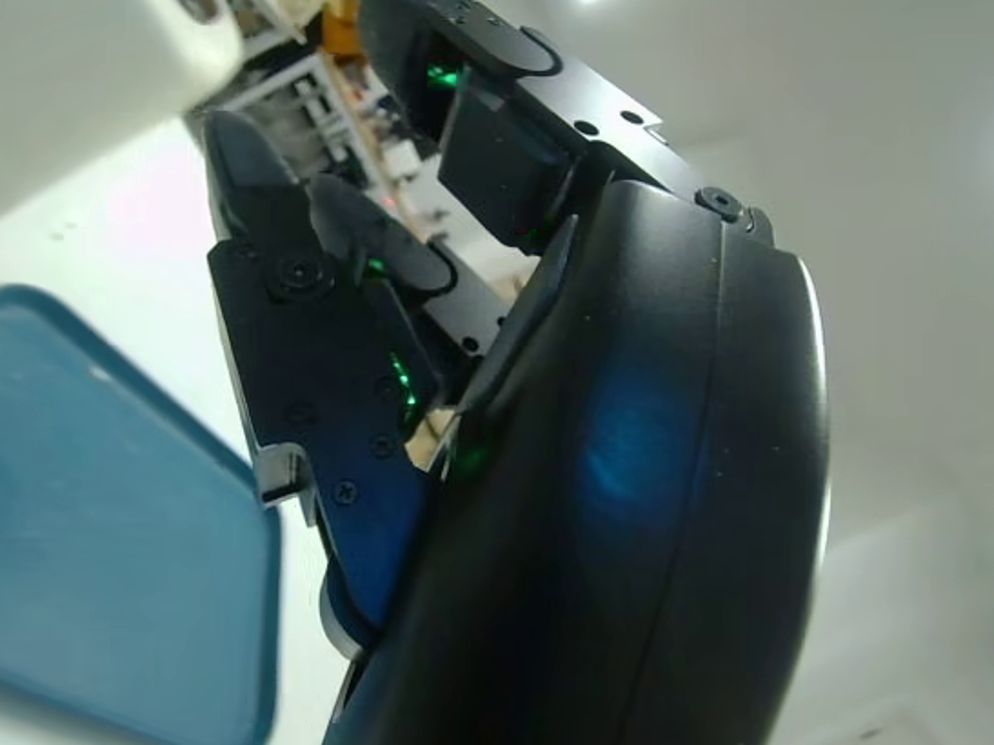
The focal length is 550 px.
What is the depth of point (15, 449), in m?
0.239
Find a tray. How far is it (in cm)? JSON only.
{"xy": [39, 535], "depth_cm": 23.2}
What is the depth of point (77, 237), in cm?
34.8
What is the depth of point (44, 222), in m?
0.327
